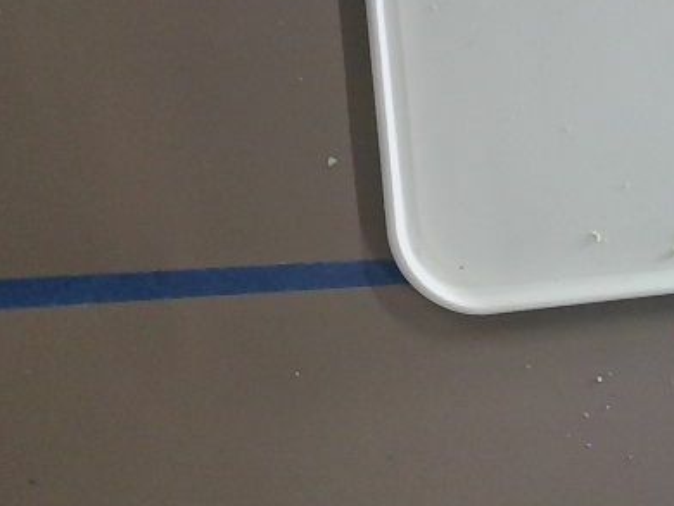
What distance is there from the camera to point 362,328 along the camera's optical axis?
29.2 cm

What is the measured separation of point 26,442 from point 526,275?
182 mm

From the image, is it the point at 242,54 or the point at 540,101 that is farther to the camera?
the point at 540,101

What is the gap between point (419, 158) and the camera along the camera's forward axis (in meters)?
0.302

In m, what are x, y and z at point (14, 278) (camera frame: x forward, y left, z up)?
(0.269, 0.103, -0.008)

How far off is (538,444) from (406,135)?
128mm

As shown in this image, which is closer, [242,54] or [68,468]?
[68,468]

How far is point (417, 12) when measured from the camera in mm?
308

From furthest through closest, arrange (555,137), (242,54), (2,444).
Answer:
(555,137) → (242,54) → (2,444)

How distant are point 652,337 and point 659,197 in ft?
0.190

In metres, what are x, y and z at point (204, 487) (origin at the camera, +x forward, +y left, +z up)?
(0.275, 0.044, -0.078)

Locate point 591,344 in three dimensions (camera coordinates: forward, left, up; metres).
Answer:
(0.311, -0.101, -0.036)

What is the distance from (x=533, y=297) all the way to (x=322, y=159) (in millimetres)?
94

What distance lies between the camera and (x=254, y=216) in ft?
0.944

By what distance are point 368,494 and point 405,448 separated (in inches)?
0.81

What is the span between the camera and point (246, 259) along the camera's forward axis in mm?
286

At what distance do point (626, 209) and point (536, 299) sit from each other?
0.060 metres

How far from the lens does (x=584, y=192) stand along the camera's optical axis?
0.316m

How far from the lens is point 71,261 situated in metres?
0.273

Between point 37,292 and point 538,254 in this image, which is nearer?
point 37,292

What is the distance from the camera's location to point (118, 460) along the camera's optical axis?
27.0cm

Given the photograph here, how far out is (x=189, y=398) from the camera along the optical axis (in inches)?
10.90

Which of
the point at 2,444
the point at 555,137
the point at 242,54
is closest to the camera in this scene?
the point at 2,444
